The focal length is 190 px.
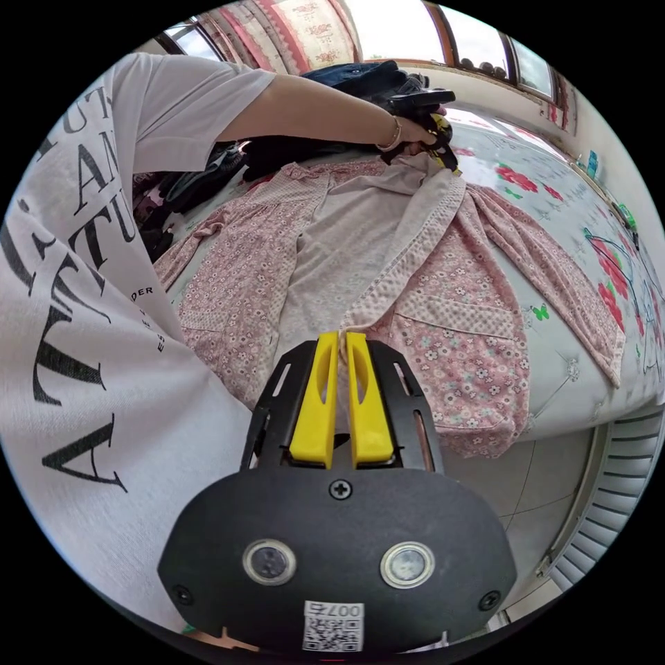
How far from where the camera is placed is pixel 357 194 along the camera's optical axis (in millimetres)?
313

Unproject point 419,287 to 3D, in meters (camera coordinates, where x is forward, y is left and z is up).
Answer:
(0.227, -0.108, 0.066)

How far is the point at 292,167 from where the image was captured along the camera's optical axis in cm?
38.1

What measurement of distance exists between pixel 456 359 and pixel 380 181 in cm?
36.1

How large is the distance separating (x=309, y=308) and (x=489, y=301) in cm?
24.0

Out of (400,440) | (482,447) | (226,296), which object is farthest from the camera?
(226,296)

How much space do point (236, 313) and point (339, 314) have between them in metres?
0.17

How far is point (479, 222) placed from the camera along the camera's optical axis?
22.0cm

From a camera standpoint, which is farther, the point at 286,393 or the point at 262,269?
the point at 262,269

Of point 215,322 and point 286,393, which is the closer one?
point 286,393

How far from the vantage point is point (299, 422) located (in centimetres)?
6.9

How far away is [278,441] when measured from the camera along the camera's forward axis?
62mm

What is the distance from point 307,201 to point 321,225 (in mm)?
105

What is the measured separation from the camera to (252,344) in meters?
0.27

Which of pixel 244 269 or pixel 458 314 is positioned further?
pixel 244 269

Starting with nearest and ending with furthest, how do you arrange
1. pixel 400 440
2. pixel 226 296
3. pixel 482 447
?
pixel 400 440 < pixel 482 447 < pixel 226 296

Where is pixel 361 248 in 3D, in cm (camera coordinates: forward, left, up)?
(27.1, -4.1, 13.6)

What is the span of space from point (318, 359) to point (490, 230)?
34.0 cm

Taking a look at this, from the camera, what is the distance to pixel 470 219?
0.738 ft

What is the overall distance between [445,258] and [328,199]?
0.26 meters

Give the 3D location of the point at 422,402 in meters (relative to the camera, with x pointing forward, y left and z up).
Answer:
(0.073, -0.036, -0.026)

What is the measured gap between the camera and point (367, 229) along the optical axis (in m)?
0.28

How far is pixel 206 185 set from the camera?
52.9 cm
